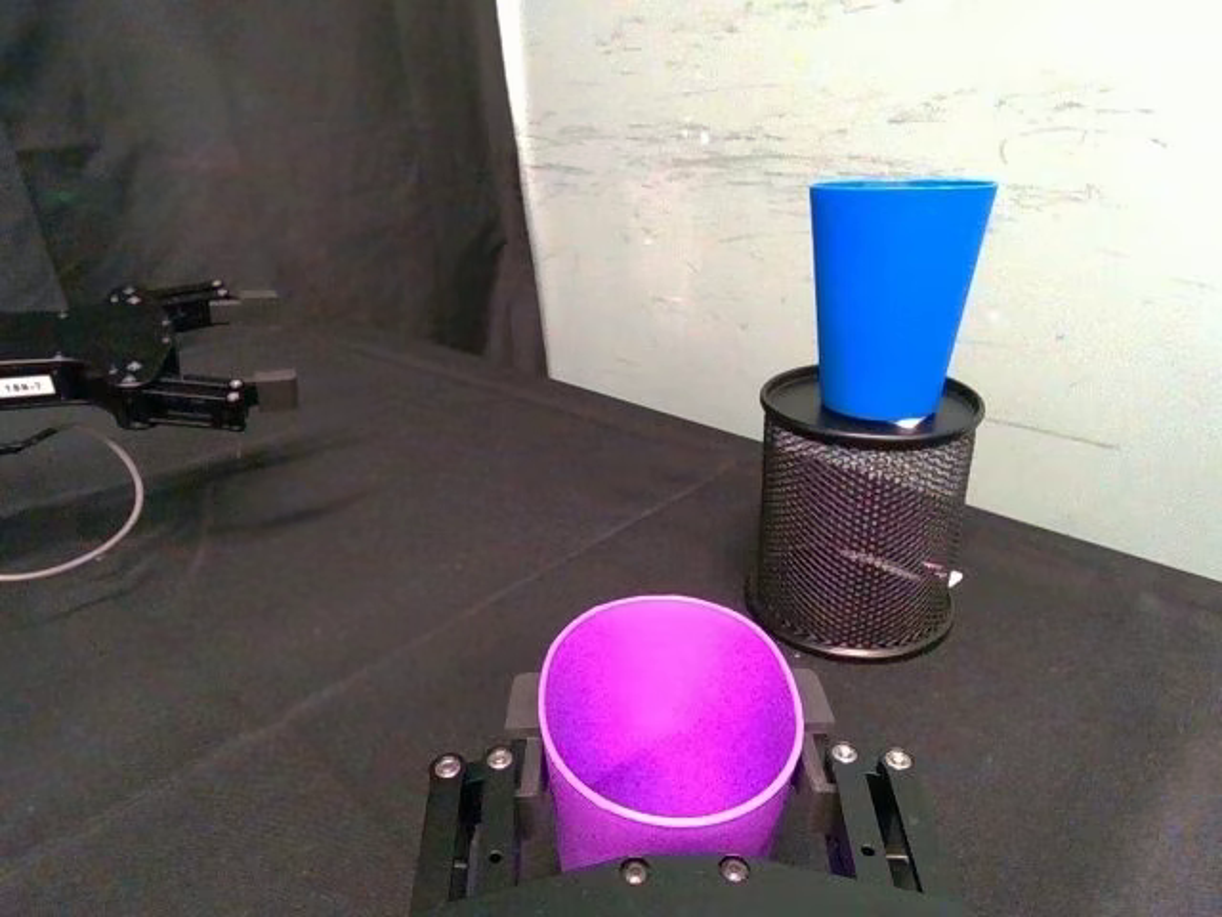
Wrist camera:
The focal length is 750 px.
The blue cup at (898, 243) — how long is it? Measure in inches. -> 3.4in.
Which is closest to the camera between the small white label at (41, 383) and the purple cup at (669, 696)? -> The purple cup.
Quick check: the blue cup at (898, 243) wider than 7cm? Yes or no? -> No.
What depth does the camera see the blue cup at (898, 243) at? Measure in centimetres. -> 24.7cm.
